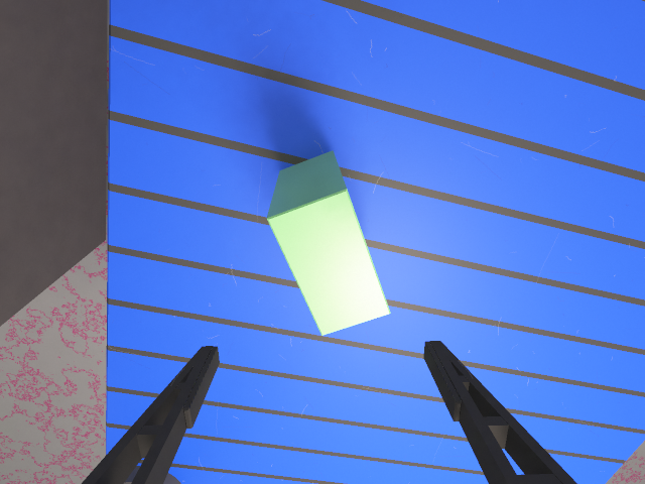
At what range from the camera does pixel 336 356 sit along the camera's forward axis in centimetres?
34.1

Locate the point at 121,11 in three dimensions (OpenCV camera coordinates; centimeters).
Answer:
(-12.3, -14.1, 21.9)

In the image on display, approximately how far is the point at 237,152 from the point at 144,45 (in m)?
0.09

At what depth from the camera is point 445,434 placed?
39.4 cm

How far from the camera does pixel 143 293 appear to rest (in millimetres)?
303

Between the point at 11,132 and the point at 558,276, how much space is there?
2.748 feet

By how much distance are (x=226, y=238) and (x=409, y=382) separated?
23.0 cm

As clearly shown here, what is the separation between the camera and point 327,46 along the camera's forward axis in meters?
0.23

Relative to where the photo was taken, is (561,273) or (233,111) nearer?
(233,111)

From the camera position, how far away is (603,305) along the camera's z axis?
1.077 ft

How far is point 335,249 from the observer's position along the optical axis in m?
0.18

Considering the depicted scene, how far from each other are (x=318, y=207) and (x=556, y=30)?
205 mm

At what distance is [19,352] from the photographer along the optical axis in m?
1.22

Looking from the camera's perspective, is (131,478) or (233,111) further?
(131,478)

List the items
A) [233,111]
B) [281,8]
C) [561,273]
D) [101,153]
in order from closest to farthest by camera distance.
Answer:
[281,8] < [233,111] < [561,273] < [101,153]

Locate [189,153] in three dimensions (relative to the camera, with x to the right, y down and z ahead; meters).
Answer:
(-0.095, -0.063, 0.256)

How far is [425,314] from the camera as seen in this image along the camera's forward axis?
1.064 feet
